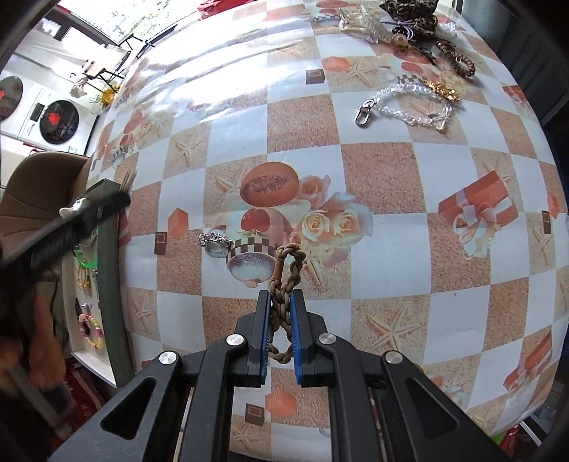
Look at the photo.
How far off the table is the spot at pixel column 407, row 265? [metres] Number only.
0.000

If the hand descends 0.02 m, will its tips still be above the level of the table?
yes

